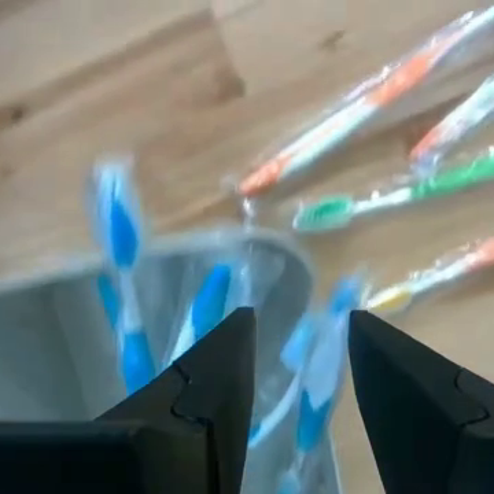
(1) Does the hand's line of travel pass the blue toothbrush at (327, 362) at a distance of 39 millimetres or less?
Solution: no
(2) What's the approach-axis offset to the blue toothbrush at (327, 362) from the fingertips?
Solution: ~56 millimetres
